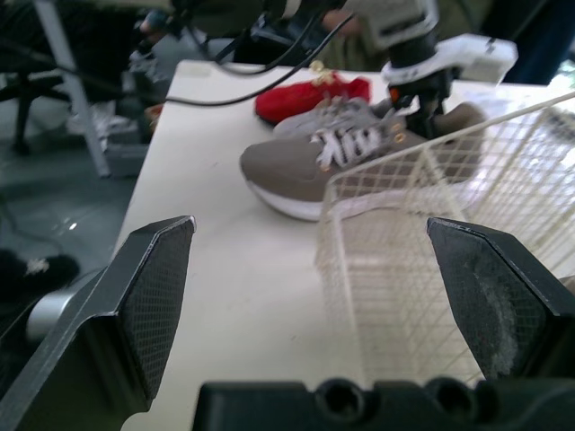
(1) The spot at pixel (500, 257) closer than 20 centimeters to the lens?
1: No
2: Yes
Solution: 2: Yes
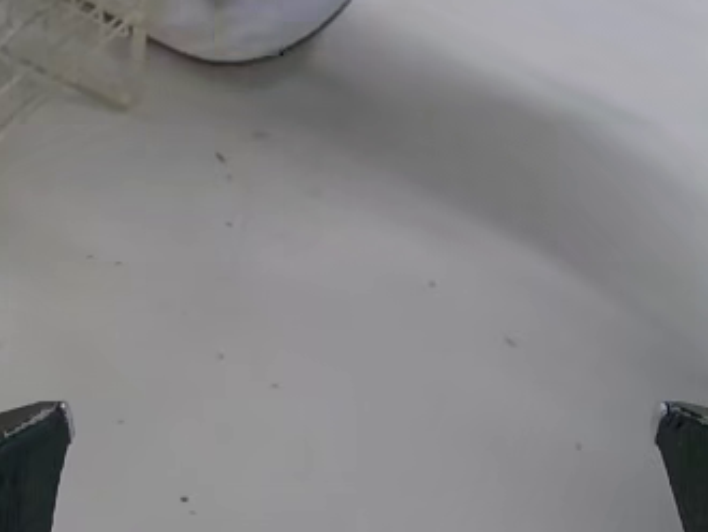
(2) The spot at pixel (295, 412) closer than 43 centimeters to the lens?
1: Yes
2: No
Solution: 1: Yes
